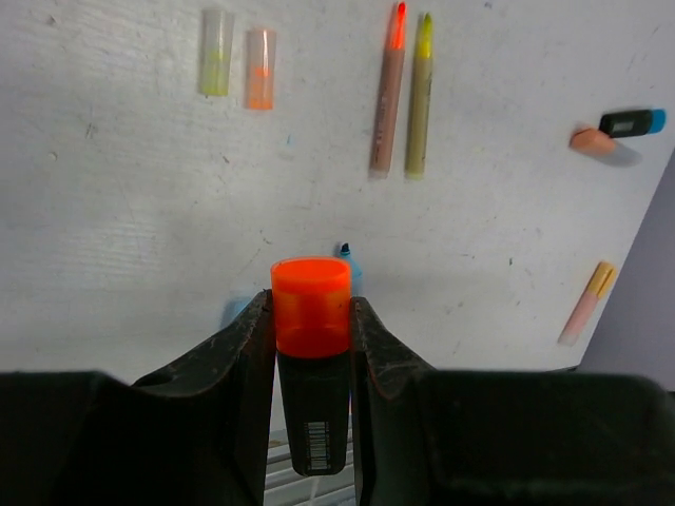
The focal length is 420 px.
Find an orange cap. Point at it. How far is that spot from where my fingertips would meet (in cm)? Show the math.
Where the fingertips would meet: at (314, 303), depth ~ 14.9 cm
Orange cap: at (310, 287), depth ~ 13.2 cm
Ahead = object depth - fingertip depth = 13.2 - 14.9 = -1.7 cm
Right of the fingertips ~ -0.1 cm
Down from the fingertips ~ -0.7 cm
Straight-line distance = sqrt(ahead**2 + right**2 + down**2) = sqrt((-1.7)**2 + (-0.1)**2 + (-0.7)**2) = 1.8 cm
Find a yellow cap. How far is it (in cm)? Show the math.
Location: (603, 278)
Opposite edges: (594, 293), (611, 265)
Size in pixels = sqrt((611 - 594)**2 + (293 - 265)**2) = 33 px
Real size ~ 4.1 cm
Distance from the camera = focal length * real size / size in pixels = 420 * 4.1 / 33 = 52.2 cm
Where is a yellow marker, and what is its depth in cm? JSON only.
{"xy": [420, 97], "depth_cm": 27.6}
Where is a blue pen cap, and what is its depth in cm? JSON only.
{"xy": [657, 113], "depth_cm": 44.3}
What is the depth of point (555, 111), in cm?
36.9
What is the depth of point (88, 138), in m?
0.192
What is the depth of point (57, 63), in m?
0.176
